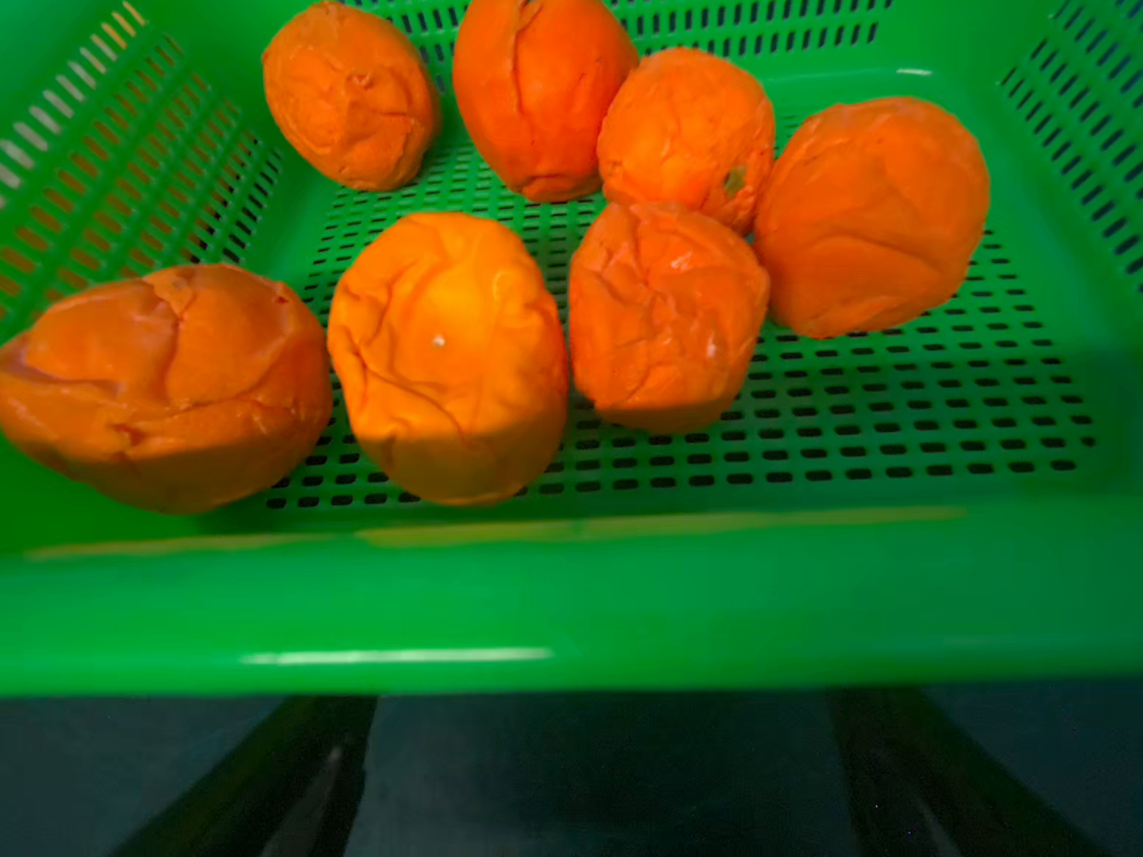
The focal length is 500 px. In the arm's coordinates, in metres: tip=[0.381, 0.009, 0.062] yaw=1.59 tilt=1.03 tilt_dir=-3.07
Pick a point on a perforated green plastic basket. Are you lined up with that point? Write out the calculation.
Perforated green plastic basket: at (1068, 431)
Going straight down, the gripper lands at: (593, 673)
Error right in the picture ≈ 0.141 m
Error up in the picture ≈ 0.063 m
Picture right, in the arm's axes = (cos(yaw), sin(yaw)) = (cos(1.59), sin(1.59)) = (-0.019, 1.000)
Picture up, in the arm's axes = (-sin(yaw), cos(yaw)) = (-1.000, -0.019)
Move = error right · picture right + error up · picture up = 0.141 · (-0.019, 1.000) + 0.063 · (-1.000, -0.019) = (-0.066, 0.140) m
Target = tip + move = (0.381, 0.009) + (-0.066, 0.140) = (0.315, 0.149) m
Length of the move = √((-0.066)² + 0.140²) = 0.155 m
Lined up (within 0.02 m)? 0.155 ≥ 0.02, so no
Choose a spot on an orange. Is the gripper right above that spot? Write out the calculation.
Orange: at (159, 388)
Going straight down, the gripper lands at: (593, 673)
Error right in the picture ≈ -0.106 m
Error up in the picture ≈ 0.057 m
Picture right, in the arm's axes = (cos(yaw), sin(yaw)) = (cos(1.59), sin(1.59)) = (-0.019, 1.000)
Picture up, in the arm's axes = (-sin(yaw), cos(yaw)) = (-1.000, -0.019)
Move = error right · picture right + error up · picture up = -0.106 · (-0.019, 1.000) + 0.057 · (-1.000, -0.019) = (-0.055, -0.107) m
Target = tip + move = (0.381, 0.009) + (-0.055, -0.107) = (0.326, -0.098) m
Length of the move = √((-0.055)² + (-0.107)²) = 0.120 m
Lined up (within 0.02 m)? 0.120 ≥ 0.02, so no
